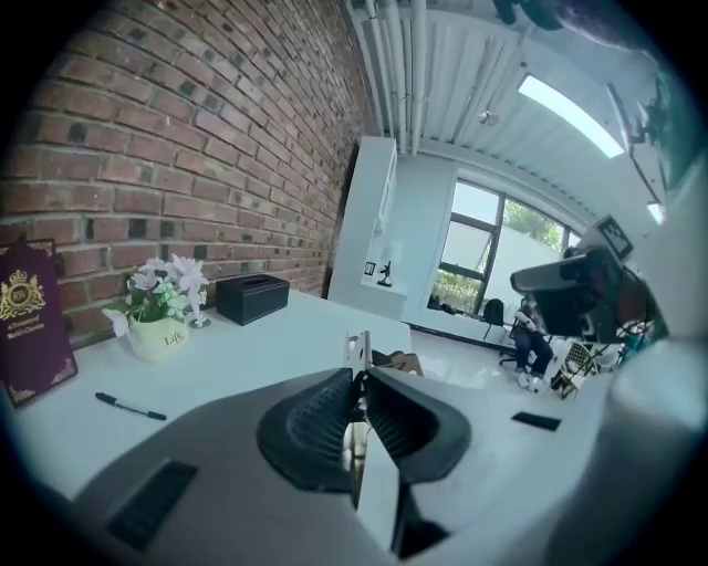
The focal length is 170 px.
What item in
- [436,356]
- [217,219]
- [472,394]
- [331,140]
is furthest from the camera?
[436,356]

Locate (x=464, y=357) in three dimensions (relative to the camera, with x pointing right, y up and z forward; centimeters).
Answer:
(145.0, -102.4, 192.5)

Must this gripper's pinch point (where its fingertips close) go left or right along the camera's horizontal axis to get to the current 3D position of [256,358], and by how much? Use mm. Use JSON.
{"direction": "left", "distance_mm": 218}

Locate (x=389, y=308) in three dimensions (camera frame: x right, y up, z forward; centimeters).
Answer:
(24.7, -20.1, 123.4)

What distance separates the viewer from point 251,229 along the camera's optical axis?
530mm

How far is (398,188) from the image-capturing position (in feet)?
7.100

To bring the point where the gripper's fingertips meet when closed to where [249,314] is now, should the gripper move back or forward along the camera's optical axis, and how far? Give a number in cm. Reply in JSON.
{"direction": "forward", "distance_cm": 29.1}

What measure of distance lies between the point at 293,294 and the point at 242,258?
27.0cm

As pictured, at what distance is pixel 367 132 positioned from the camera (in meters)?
1.277

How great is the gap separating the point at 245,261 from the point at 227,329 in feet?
0.938

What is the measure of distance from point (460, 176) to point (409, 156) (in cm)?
90.9

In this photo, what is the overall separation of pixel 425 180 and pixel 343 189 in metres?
1.591

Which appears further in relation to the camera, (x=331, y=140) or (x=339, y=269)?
(x=339, y=269)

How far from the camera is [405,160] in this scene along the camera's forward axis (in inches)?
81.77

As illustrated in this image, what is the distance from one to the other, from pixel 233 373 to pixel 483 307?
3.206 metres

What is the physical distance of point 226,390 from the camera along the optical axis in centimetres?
20.3

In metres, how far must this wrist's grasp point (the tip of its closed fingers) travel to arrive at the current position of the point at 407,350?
0.414

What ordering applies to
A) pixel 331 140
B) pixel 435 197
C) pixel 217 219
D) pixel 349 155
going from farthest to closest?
pixel 435 197 > pixel 349 155 > pixel 331 140 > pixel 217 219

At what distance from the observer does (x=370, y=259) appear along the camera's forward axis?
206.2 cm

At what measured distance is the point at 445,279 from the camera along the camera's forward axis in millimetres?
2515

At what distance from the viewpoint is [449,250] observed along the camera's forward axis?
2.450m

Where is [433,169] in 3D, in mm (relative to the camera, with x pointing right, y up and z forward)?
(1106, 1651, 2035)

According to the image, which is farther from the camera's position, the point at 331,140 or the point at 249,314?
the point at 331,140

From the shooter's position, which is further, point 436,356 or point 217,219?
point 436,356

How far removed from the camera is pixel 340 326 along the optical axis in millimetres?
532

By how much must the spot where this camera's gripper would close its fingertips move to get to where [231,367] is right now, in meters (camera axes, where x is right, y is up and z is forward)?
(-0.246, -0.108, 0.142)

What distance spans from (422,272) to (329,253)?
1.543 metres
